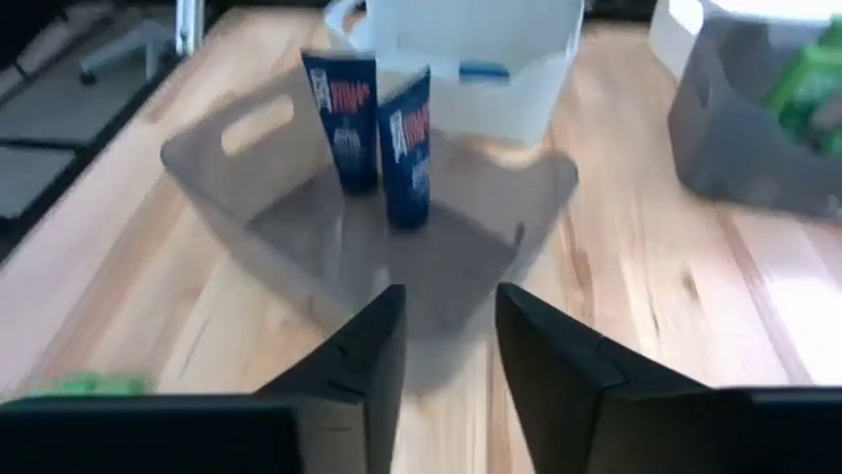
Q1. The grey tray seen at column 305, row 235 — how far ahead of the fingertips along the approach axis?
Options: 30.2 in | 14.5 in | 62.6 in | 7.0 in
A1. 7.0 in

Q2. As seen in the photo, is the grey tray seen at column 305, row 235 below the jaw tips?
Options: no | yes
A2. no

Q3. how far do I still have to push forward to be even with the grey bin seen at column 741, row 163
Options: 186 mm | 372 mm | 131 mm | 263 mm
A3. 186 mm

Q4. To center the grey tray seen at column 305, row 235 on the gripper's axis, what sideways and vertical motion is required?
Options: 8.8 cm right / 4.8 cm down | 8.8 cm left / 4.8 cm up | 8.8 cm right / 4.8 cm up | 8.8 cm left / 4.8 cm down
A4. 8.8 cm left / 4.8 cm down

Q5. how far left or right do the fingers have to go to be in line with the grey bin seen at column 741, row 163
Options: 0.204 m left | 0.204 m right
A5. 0.204 m right

